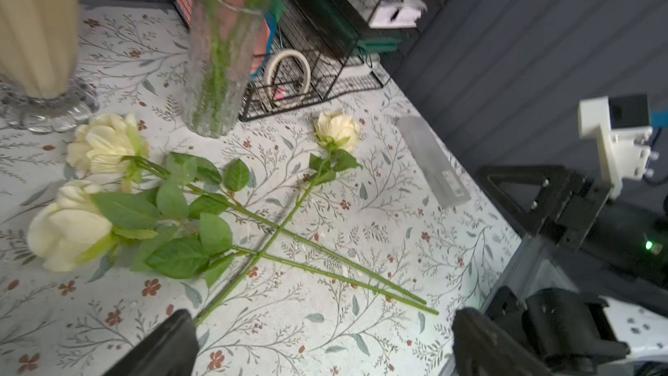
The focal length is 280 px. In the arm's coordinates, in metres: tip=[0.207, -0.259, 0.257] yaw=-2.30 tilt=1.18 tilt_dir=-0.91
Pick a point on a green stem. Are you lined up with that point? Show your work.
Green stem: at (241, 251)
Where the gripper would land, going straight down: (222, 372)
Gap right in the image: about -0.004 m
Gap up in the image: about 0.113 m
Image right, in the arm's axes = (cos(yaw), sin(yaw)) = (cos(-2.30), sin(-2.30)) = (-0.666, -0.746)
Image up, in the arm's axes = (-sin(yaw), cos(yaw)) = (0.746, -0.666)
Move = gap right * image right + gap up * image up = -0.004 * (-0.666, -0.746) + 0.113 * (0.746, -0.666) = (0.087, -0.072) m
New position = tip + move = (0.207, -0.259) + (0.087, -0.072) = (0.294, -0.331) m
Length of the move = sqrt(0.087^2 + (-0.072)^2) = 0.113 m
Lined up (within 0.02 m)? 0.113 >= 0.02, so no
